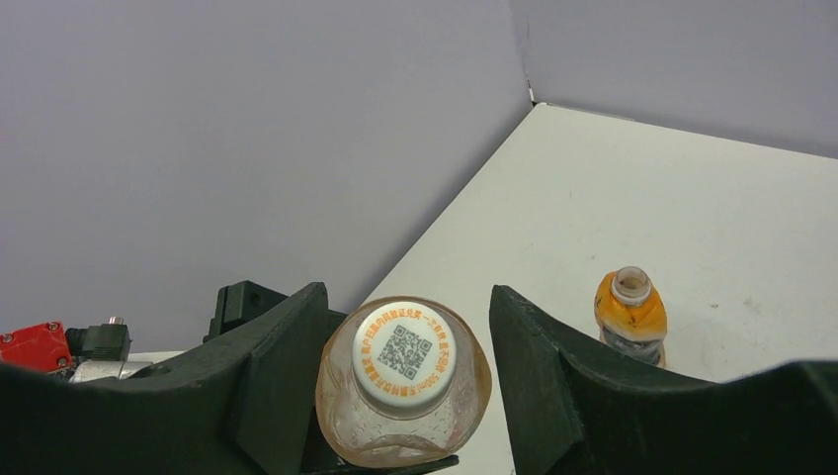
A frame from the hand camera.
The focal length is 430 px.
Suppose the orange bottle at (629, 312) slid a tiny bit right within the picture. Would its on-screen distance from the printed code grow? Yes
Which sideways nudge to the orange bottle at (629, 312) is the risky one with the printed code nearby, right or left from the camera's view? Left
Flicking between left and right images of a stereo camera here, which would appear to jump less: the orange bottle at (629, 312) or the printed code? The orange bottle
